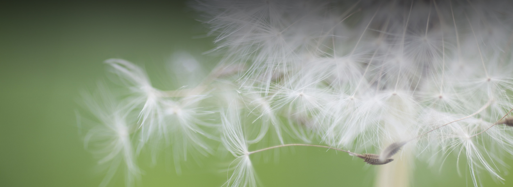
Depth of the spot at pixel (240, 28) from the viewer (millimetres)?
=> 27 millimetres
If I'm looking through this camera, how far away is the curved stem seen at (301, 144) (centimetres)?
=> 2 centimetres
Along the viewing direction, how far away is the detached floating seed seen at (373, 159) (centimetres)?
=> 2 centimetres
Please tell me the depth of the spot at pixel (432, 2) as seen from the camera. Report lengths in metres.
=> 0.02 metres
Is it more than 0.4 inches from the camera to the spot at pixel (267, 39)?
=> yep
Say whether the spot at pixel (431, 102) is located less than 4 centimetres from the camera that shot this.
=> yep
